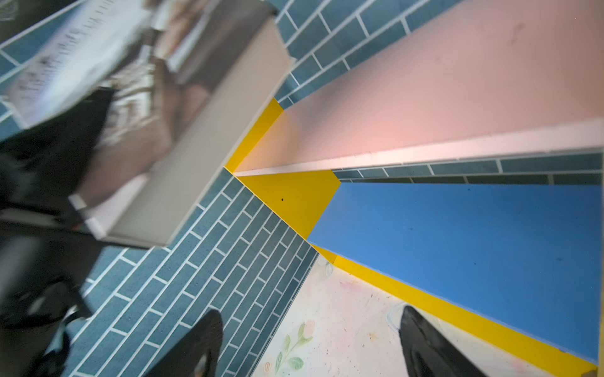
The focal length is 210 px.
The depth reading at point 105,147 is 124mm.
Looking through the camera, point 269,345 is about 651mm away.
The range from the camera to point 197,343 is 74mm.
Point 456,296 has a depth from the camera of 298mm.
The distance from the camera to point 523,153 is 96mm.
